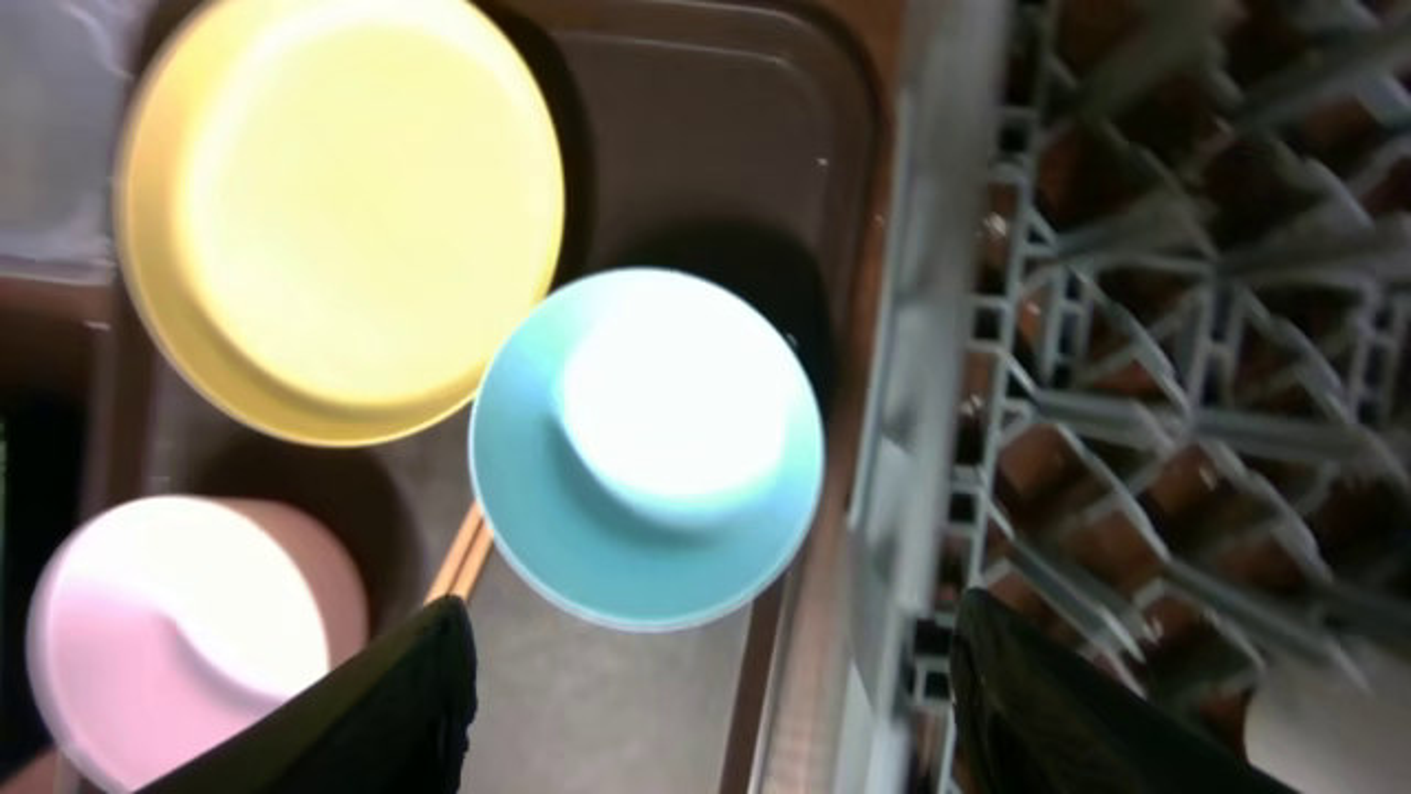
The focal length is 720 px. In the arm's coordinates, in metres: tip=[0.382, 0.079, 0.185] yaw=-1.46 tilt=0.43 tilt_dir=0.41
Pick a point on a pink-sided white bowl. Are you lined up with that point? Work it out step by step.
Pink-sided white bowl: at (199, 614)
Going straight down, the gripper lands at: (762, 480)
Offset right in the picture ≈ -0.234 m
Offset up in the picture ≈ -0.063 m
Picture right, in the arm's axes = (cos(yaw), sin(yaw)) = (cos(-1.46), sin(-1.46)) = (0.111, -0.994)
Picture up, in the arm's axes = (-sin(yaw), cos(yaw)) = (0.994, 0.111)
Move = offset right × picture right + offset up × picture up = -0.234 × (0.111, -0.994) + (-0.063) × (0.994, 0.111) = (-0.089, 0.226) m
Target = tip + move = (0.382, 0.079) + (-0.089, 0.226) = (0.293, 0.305) m
Distance to move = √((-0.089)² + 0.226²) = 0.243 m
Lined up (within 0.02 m)? 0.243 ≥ 0.02, so no
